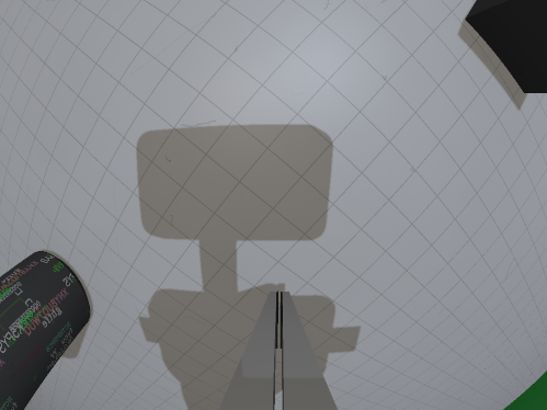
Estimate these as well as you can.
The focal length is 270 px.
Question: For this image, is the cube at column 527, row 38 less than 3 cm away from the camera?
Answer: No

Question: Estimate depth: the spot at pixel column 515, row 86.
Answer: 8.4 cm, roughly.

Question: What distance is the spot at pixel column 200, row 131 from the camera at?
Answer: Maybe 9.8 cm.

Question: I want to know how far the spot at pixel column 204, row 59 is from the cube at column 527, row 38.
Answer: I'd say 12.6 cm.

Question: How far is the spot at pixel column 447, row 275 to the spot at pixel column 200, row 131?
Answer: roughly 13.3 cm

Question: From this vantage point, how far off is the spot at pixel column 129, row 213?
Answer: The depth is 10.9 cm.

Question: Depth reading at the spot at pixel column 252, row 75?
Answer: Approximately 9.1 cm.

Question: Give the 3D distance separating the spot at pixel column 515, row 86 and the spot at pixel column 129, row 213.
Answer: It comes to 19.0 cm.

